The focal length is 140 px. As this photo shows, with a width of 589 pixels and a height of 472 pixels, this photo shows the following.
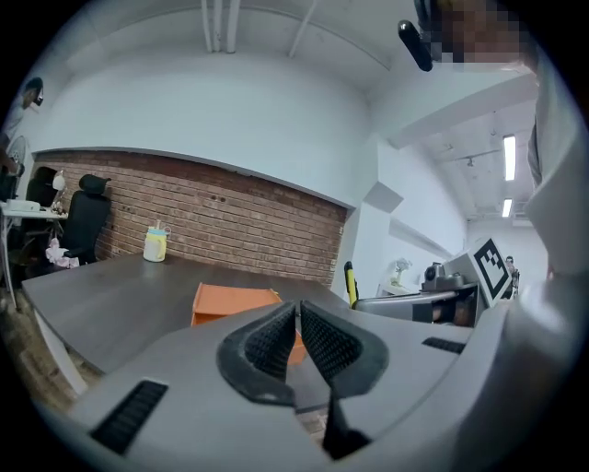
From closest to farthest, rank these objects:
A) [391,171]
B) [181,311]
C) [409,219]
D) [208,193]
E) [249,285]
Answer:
[181,311]
[249,285]
[208,193]
[391,171]
[409,219]

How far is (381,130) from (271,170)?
122.2 cm

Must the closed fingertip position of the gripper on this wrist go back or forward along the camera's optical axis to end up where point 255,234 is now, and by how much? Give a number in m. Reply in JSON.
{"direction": "forward", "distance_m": 0.900}

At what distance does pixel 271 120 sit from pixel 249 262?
3.641 ft

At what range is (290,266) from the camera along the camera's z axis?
1.10 m

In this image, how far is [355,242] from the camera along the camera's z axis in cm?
107.3

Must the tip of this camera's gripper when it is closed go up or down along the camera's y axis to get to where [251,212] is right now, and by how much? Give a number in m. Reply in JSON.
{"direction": "up", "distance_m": 0.223}

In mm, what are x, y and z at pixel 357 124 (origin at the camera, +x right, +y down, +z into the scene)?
(656, -1165, 1162)

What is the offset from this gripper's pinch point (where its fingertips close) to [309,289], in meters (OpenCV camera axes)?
(0.077, 0.269, 0.675)

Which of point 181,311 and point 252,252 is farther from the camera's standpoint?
point 252,252

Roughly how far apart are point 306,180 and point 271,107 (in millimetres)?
695

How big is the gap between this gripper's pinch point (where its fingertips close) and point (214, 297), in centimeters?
33.7

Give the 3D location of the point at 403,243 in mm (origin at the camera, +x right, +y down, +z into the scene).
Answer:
(1450, 113, 1583)

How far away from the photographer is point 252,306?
34.8cm

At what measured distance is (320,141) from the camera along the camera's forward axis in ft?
3.36

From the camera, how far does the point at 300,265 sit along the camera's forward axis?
44.55 inches

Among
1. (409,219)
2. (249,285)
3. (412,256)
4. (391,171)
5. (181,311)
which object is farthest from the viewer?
(412,256)

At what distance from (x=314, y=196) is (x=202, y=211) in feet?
2.90

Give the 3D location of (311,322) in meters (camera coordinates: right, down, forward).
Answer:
(0.012, 0.064, 0.092)

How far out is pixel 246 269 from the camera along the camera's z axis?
0.99 m

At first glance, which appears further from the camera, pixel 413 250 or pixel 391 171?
pixel 413 250

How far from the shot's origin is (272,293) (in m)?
0.45

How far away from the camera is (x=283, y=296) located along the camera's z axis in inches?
24.39

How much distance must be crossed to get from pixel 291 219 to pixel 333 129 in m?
0.93

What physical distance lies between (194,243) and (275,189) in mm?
729

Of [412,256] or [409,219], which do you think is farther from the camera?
[412,256]

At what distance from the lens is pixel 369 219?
111.6 centimetres
